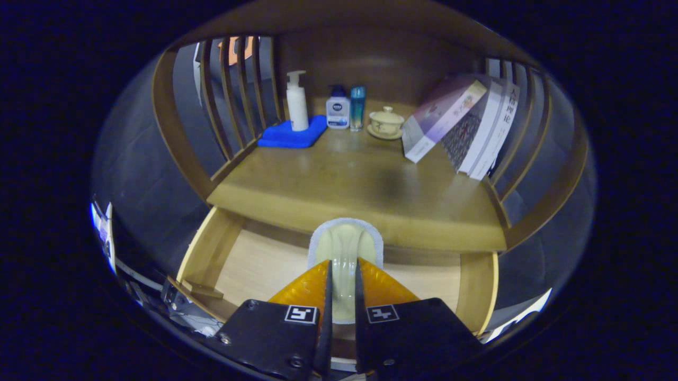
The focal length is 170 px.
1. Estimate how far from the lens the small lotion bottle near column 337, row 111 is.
37.3 cm.
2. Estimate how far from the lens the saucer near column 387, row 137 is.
36.4 cm.
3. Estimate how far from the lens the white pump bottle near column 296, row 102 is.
33.2 cm.
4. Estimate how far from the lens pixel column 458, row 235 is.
19.9 cm.
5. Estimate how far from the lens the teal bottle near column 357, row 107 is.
36.2 cm.
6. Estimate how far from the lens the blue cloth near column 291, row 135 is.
34.5 cm.
